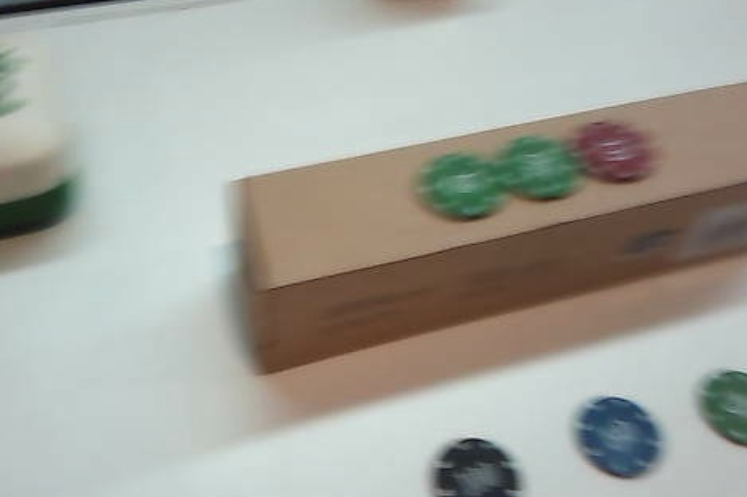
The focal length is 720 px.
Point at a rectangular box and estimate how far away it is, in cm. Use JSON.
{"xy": [500, 255], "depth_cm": 32.6}
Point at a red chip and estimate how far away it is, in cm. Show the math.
Pixel: (615, 148)
Endpoints: (577, 151), (657, 151)
Apparent size = 657 − 577 = 80 px
Real size ≈ 3.9 cm
Depth = focal length × real size / apparent size = 720 × 3.9 / 80 = 35.1 cm
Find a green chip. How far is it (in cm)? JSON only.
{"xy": [739, 408], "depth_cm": 34.2}
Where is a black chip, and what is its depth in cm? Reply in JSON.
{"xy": [477, 480], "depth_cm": 31.7}
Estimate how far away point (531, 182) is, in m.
0.330
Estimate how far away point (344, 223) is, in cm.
31.5
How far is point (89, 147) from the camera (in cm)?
42.8
